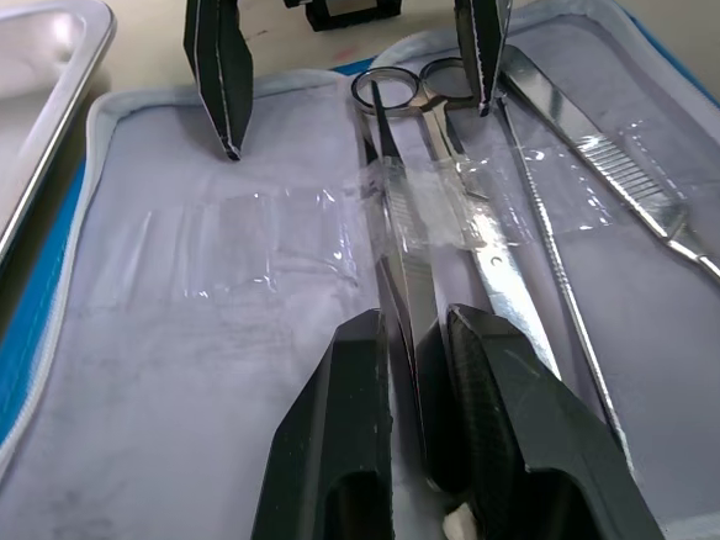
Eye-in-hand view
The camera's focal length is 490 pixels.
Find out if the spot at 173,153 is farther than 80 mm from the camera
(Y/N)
Y
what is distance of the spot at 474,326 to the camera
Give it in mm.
83 mm
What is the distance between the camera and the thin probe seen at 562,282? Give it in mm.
105 mm
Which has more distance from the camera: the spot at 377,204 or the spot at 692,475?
the spot at 377,204
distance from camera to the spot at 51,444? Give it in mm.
99 mm
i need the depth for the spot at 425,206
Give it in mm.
122 mm
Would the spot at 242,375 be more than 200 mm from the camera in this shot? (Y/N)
N
